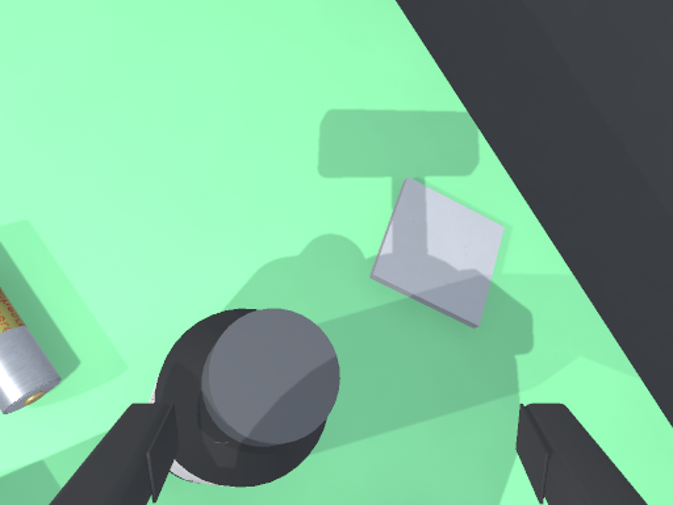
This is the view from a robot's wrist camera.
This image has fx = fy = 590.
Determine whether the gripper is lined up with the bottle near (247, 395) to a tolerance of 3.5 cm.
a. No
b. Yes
b. Yes
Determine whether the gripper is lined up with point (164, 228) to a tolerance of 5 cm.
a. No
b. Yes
a. No
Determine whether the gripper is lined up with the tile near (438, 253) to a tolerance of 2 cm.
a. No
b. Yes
a. No
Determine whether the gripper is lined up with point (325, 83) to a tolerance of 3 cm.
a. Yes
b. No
b. No
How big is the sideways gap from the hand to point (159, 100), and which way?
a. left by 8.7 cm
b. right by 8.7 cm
a. left by 8.7 cm
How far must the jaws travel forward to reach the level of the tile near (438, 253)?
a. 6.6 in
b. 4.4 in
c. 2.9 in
a. 6.6 in
